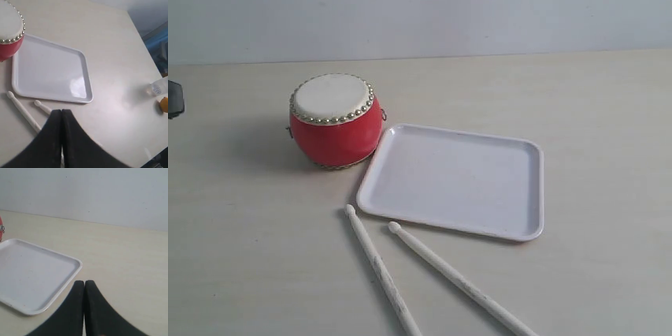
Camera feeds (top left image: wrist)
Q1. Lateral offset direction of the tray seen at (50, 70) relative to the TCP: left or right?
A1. Left, no doubt.

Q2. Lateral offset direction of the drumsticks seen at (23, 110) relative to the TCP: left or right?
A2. Left, no doubt.

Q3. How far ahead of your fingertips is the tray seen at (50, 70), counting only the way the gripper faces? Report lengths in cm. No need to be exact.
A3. 38 cm in the pointing direction.

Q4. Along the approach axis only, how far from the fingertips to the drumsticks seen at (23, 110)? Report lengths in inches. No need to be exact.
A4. Roughly 10 in ahead of the tips.

